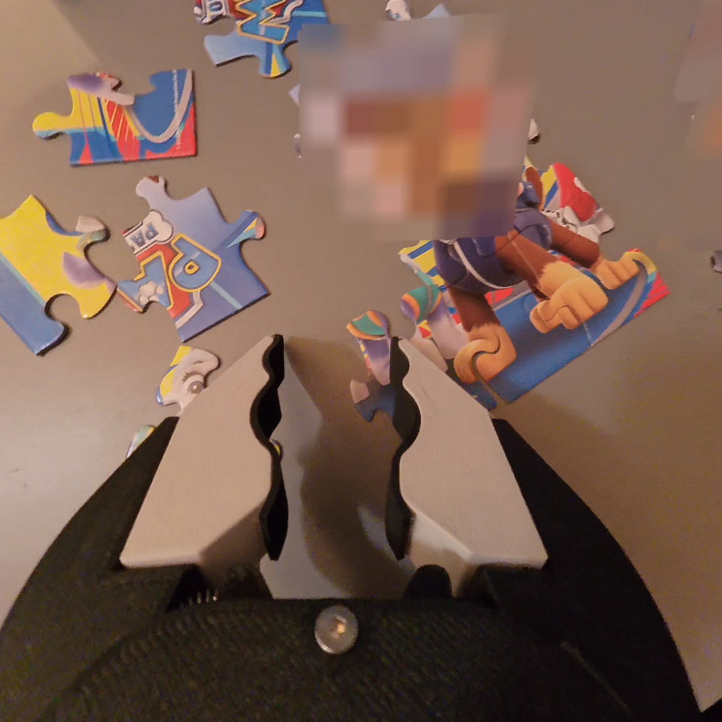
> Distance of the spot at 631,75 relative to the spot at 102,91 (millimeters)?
251 mm.
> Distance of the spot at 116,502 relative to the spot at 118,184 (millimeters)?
156 mm.
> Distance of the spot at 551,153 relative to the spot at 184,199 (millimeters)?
170 mm.
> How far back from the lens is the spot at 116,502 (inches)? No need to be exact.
3 in.
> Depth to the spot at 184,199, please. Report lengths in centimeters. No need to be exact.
16 cm.
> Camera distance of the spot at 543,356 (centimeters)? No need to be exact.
16 cm.
